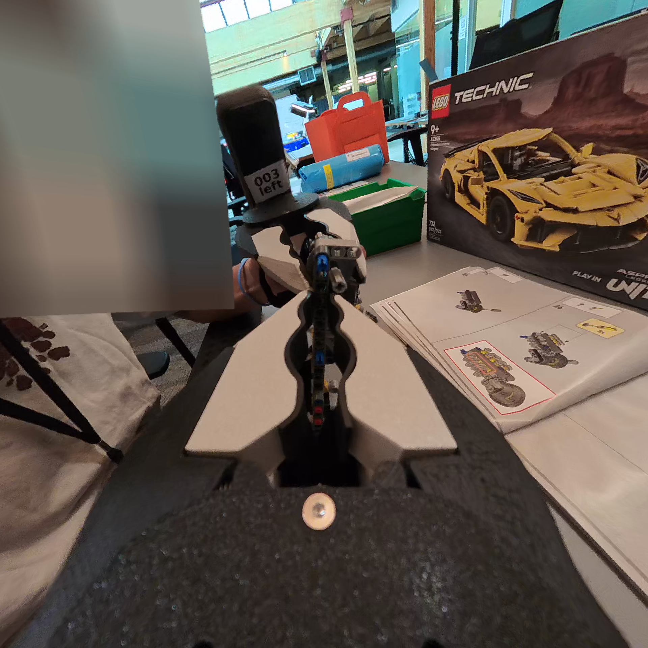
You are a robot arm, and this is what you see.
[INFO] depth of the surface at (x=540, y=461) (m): 0.216
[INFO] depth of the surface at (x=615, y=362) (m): 0.247
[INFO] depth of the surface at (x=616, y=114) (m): 0.269
